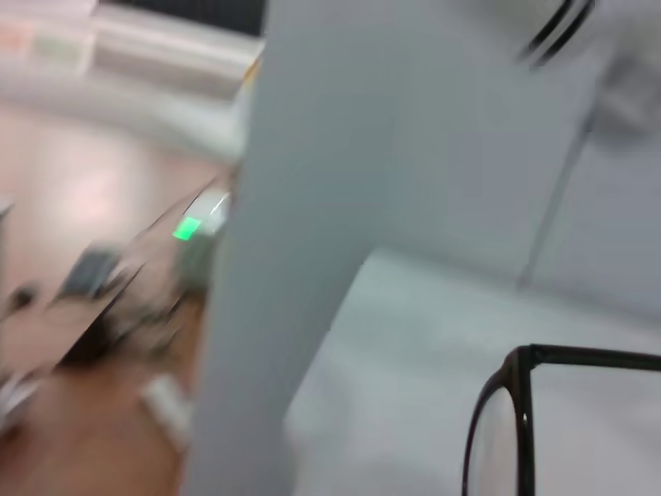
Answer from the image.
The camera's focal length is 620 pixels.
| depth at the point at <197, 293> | 2392mm |
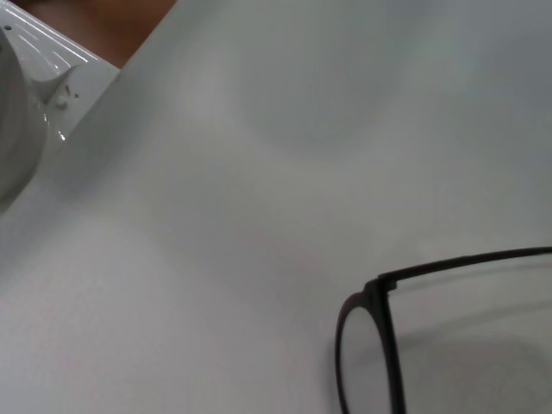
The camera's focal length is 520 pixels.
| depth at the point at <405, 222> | 306mm |
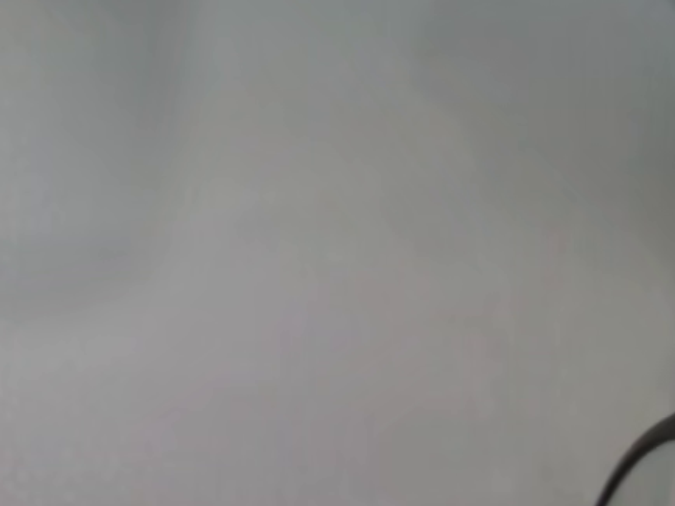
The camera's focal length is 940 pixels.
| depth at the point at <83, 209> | 242mm |
